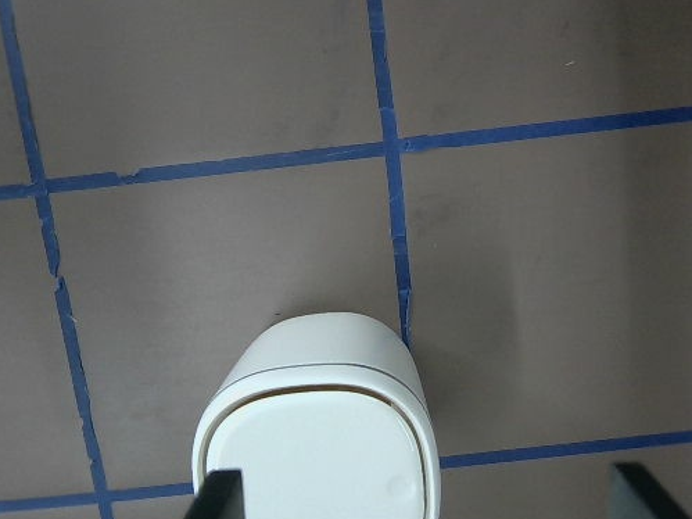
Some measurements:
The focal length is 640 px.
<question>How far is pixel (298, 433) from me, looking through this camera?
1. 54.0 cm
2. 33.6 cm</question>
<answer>2. 33.6 cm</answer>
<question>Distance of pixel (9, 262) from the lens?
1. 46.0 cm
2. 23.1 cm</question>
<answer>1. 46.0 cm</answer>
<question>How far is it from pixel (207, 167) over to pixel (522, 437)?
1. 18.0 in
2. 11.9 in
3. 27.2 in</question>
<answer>2. 11.9 in</answer>
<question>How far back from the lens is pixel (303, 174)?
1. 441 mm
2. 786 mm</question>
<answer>1. 441 mm</answer>
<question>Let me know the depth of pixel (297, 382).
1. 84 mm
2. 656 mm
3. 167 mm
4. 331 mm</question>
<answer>4. 331 mm</answer>
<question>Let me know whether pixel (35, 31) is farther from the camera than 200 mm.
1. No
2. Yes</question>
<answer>2. Yes</answer>
